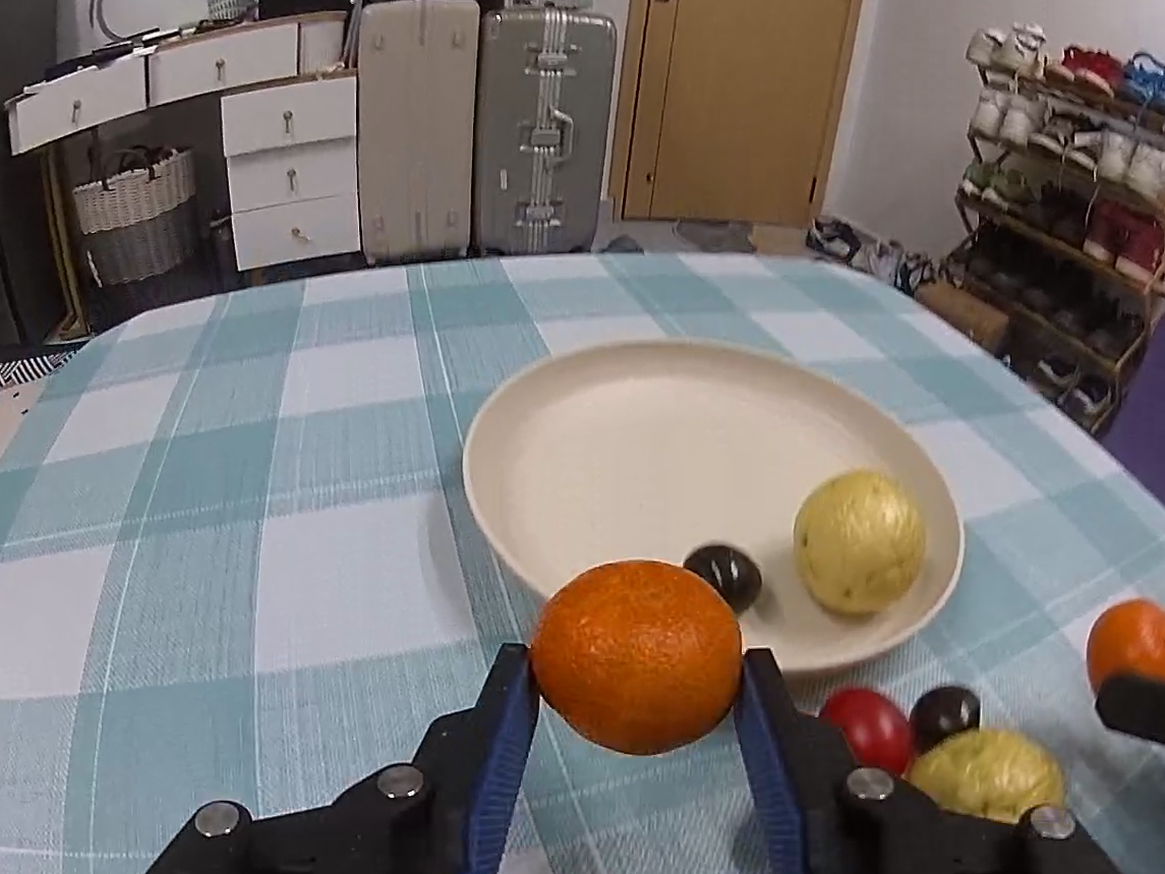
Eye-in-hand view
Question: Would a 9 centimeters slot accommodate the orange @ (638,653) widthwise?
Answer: Yes.

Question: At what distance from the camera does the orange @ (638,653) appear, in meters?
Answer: 0.10 meters.

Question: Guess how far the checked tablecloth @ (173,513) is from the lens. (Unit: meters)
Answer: 0.21 meters.

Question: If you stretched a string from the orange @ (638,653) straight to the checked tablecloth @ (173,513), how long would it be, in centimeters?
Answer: 23 centimeters.

